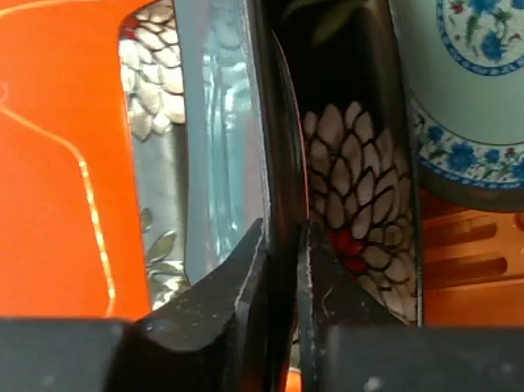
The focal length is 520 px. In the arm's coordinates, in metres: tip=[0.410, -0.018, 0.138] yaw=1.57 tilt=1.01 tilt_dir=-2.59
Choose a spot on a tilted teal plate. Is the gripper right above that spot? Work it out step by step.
Tilted teal plate: at (216, 88)
Where the gripper would land: (435, 200)
Gap right in the image ≈ -0.028 m
Gap up in the image ≈ 0.043 m
Image right, in the arm's axes = (cos(yaw), sin(yaw)) = (cos(1.57), sin(1.57)) = (0.001, 1.000)
Image up, in the arm's axes = (-sin(yaw), cos(yaw)) = (-1.000, 0.001)
Move = gap right × image right + gap up × image up = -0.028 × (0.001, 1.000) + 0.043 × (-1.000, 0.001) = (-0.043, -0.028) m
New position = tip + move = (0.410, -0.018) + (-0.043, -0.028) = (0.367, -0.046) m
Distance to move = √((-0.043)² + (-0.028)²) = 0.051 m
Lined up (within 0.02 m)? 0.051 ≥ 0.02, so no
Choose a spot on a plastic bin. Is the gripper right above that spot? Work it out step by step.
Plastic bin: at (21, 9)
Where the gripper would land: (435, 200)
Gap right in the image ≈ -0.205 m
Gap up in the image ≈ 0.095 m
Image right, in the arm's axes = (cos(yaw), sin(yaw)) = (cos(1.57), sin(1.57)) = (0.001, 1.000)
Image up, in the arm's axes = (-sin(yaw), cos(yaw)) = (-1.000, 0.001)
Move = gap right × image right + gap up × image up = -0.205 × (0.001, 1.000) + 0.095 × (-1.000, 0.001) = (-0.095, -0.205) m
New position = tip + move = (0.410, -0.018) + (-0.095, -0.205) = (0.315, -0.223) m
Distance to move = √((-0.095)² + (-0.205)²) = 0.226 m
Lined up (within 0.02 m)? 0.226 ≥ 0.02, so no
